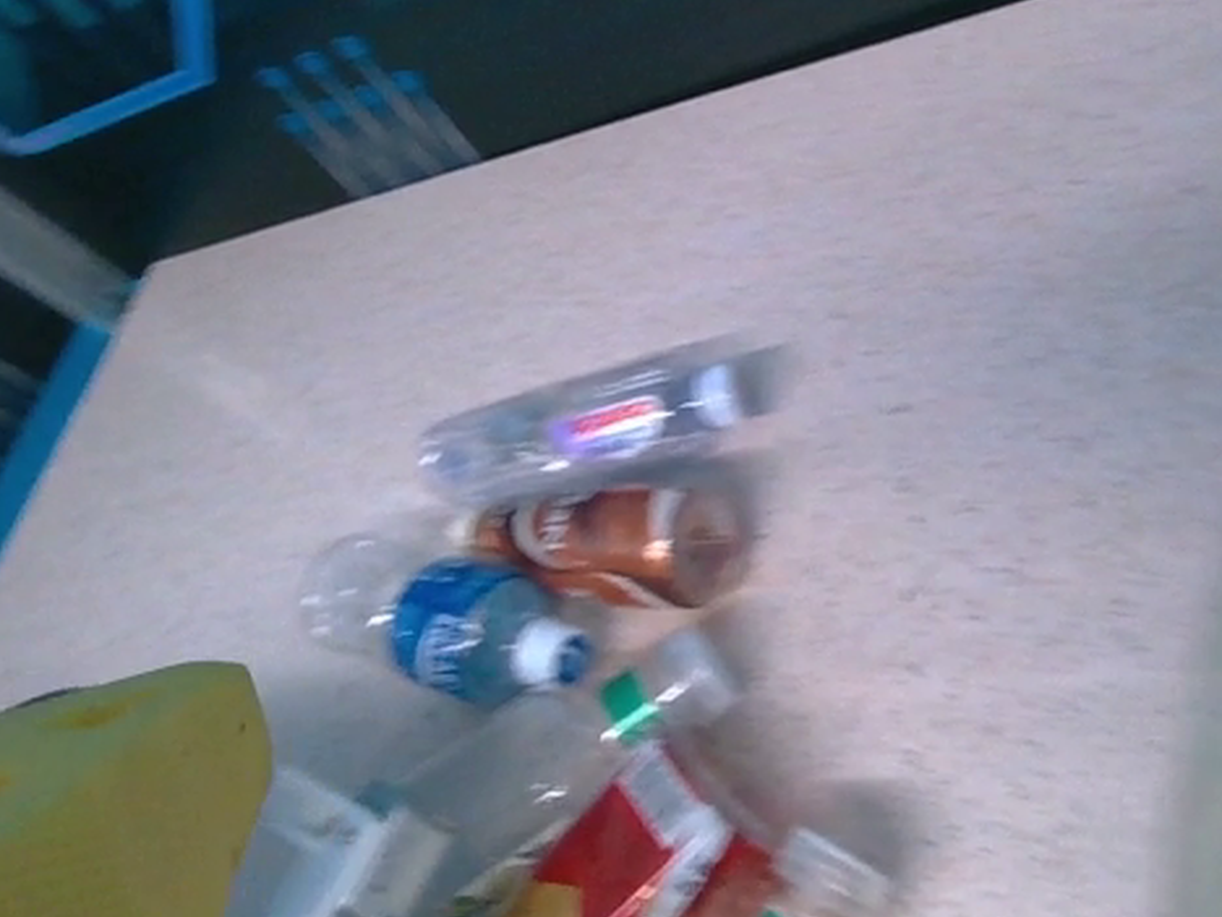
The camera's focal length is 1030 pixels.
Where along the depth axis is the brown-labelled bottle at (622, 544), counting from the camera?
around 0.456 m
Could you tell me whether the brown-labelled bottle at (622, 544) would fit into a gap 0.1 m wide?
yes
